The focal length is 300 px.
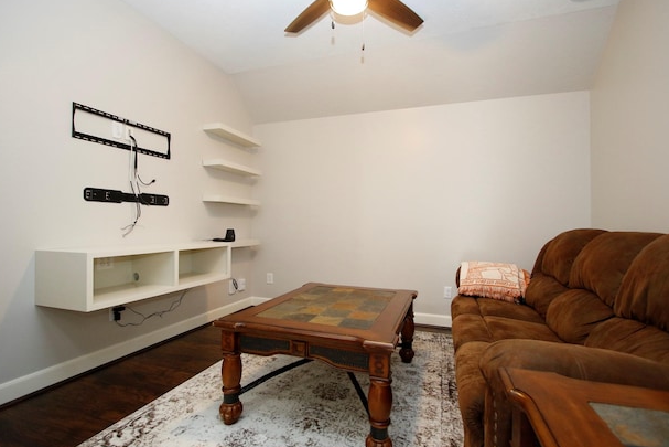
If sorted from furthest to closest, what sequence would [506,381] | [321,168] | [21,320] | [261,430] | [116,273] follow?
[321,168] > [116,273] > [21,320] > [261,430] > [506,381]

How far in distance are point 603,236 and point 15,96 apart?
3.34 m

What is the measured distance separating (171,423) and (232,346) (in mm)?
484

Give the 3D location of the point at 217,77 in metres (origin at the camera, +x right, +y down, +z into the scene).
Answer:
(-1.22, -1.52, 3.17)

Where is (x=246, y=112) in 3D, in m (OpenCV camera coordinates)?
(-1.06, -1.34, 3.64)

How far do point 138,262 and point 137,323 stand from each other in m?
0.50

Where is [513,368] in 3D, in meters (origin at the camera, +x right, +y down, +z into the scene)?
(0.46, 0.37, 0.78)

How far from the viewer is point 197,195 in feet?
9.68

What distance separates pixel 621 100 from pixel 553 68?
662 millimetres

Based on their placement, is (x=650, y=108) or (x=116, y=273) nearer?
(x=650, y=108)

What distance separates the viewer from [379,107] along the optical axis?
3.27 meters

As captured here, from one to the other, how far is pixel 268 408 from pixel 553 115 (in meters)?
3.32

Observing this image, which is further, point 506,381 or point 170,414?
point 170,414

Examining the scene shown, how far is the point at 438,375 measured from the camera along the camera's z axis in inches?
78.9

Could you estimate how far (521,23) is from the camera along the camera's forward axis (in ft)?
7.81

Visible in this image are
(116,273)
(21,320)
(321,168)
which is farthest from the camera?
(321,168)

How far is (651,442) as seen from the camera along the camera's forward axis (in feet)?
1.57

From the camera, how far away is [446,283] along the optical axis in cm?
307

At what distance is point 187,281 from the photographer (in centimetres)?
244

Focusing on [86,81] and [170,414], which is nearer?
[170,414]

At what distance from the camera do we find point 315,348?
141 cm

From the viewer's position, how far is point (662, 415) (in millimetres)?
551

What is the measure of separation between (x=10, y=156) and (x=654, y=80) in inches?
145
